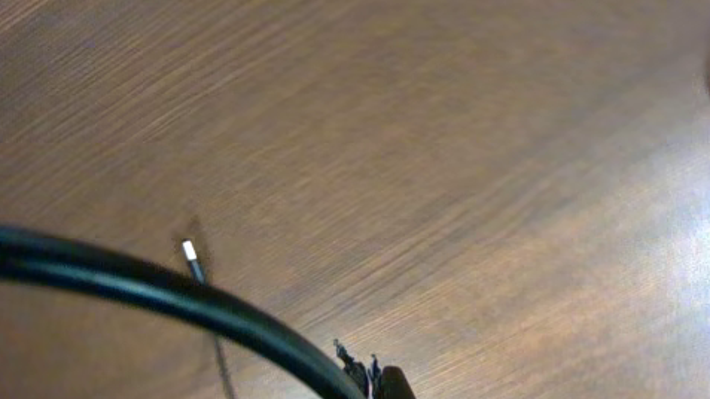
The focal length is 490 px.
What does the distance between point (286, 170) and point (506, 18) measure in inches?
6.56

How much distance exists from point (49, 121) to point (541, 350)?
0.370 m

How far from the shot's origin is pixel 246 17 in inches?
12.35

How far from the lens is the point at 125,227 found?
34.6 centimetres

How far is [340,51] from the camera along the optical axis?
0.308m

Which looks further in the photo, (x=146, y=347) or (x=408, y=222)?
(x=146, y=347)

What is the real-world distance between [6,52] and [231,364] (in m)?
0.262

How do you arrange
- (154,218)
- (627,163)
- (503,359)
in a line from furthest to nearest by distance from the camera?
(154,218), (503,359), (627,163)

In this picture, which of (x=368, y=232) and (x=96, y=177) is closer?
(x=368, y=232)

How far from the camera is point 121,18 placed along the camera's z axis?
0.326 m

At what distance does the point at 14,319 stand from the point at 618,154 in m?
0.442

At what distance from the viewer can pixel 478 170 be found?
1.001 ft

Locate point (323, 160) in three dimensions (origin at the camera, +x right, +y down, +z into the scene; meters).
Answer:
(-0.020, -0.025, 0.319)

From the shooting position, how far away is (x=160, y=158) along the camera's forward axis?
0.335 meters

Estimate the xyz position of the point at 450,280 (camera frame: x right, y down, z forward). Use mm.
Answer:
(64, 54, 318)

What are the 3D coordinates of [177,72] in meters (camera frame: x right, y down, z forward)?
(-0.115, -0.083, 0.325)

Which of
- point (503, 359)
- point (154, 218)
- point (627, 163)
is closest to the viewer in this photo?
point (627, 163)

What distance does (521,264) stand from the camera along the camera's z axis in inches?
12.17

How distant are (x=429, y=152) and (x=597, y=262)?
13.0 cm

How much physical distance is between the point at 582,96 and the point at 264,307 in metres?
0.250

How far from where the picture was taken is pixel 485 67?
296 millimetres

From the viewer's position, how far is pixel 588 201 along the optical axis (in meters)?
0.298
